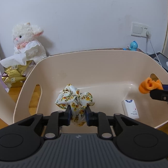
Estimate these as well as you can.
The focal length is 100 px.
I want to know how far the beige plastic bin at pixel (91,67) is from the point at (10,83). Roughly is fine. Reply in plain English.
Straight line: 318 millimetres.
How much farther from the viewer is the point at (98,33) than the gold tissue pack at pixel (15,74)? Roughly is fine. Reply in plain English.
It's 160 millimetres deeper.
what is distance between the white plush lamb at pixel (29,42) and the orange scrunchie at pixel (148,86)
Roughly is fine. Reply in plain English.
My estimate is 421 millimetres.
Which is nearest the camera out of the floral scrunchie at pixel (74,99) and the small white box at pixel (130,108)? Reply in plain English.
The floral scrunchie is closer to the camera.
Check whether the distance from the camera to the orange scrunchie at pixel (148,86) exceeds 60 millimetres.
yes
